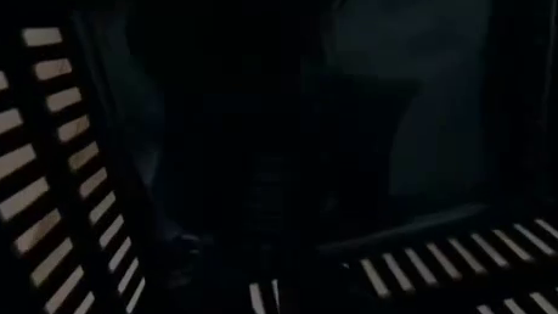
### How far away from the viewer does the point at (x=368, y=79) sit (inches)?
4.8 in

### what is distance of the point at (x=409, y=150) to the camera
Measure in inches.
5.1 in

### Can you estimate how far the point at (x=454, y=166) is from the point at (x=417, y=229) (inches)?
0.9 in

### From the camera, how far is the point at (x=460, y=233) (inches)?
5.3 in

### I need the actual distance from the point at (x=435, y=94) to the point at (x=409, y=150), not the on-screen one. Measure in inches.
0.7 in

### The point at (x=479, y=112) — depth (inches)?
5.0 in

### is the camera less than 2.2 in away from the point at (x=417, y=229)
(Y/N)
N

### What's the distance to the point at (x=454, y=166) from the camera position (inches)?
5.2 in

